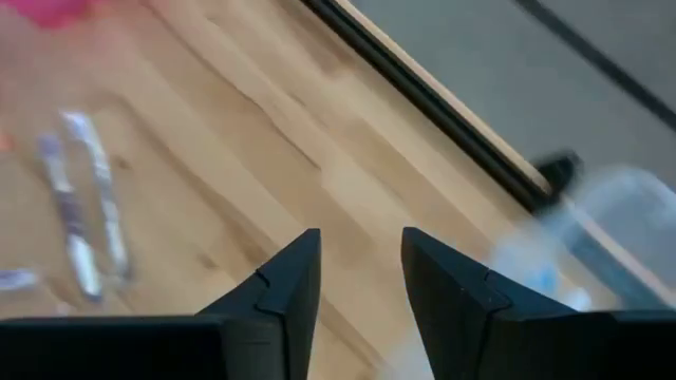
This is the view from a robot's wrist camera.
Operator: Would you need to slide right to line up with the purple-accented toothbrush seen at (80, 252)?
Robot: Nope
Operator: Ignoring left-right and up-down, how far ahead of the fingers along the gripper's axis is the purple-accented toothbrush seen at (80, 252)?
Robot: 7.9 inches
